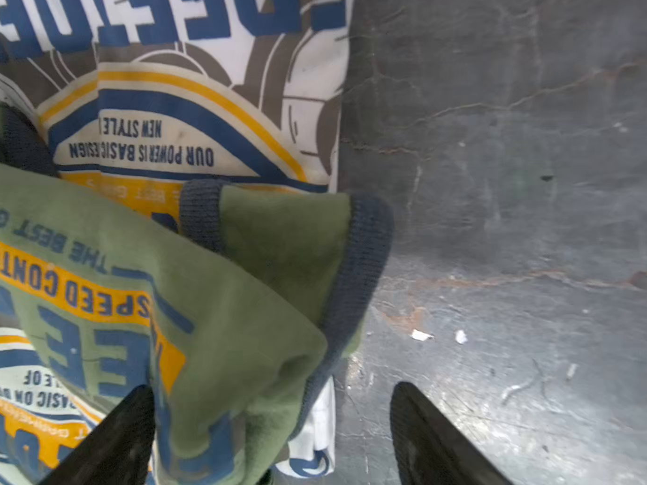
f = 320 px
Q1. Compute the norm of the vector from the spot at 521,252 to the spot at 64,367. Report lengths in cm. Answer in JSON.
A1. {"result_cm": 15.5}

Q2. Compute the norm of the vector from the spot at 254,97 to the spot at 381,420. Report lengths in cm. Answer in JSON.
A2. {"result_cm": 14.0}

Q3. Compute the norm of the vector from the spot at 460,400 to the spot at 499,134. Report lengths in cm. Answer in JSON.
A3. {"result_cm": 9.7}

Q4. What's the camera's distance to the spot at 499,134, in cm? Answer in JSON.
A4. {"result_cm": 11.4}

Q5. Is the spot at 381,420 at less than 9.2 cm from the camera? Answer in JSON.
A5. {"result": false}

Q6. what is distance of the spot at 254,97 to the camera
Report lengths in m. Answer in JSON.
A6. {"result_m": 0.094}

